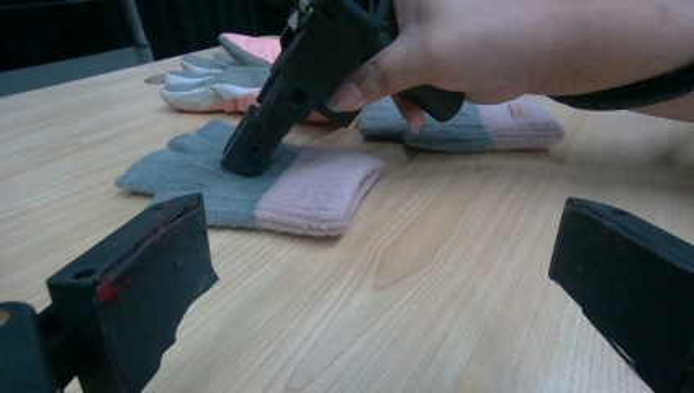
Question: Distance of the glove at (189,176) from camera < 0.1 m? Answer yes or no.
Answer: no

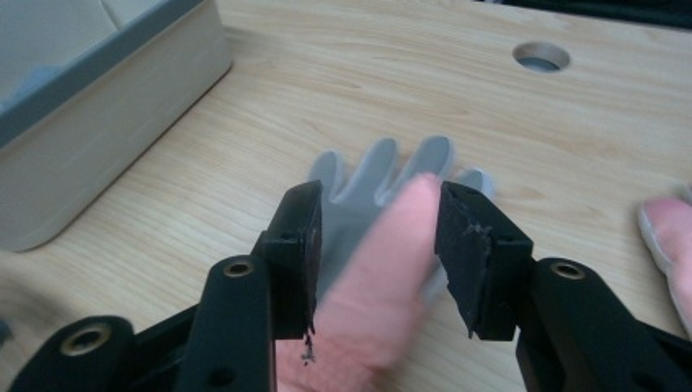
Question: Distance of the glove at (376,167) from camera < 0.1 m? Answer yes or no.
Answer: no

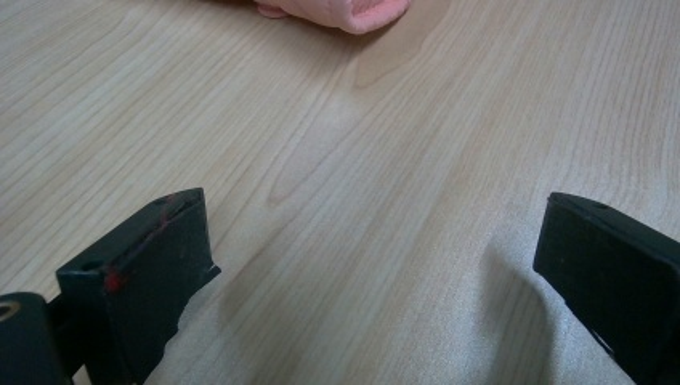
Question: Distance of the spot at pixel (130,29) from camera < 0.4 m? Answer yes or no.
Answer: yes

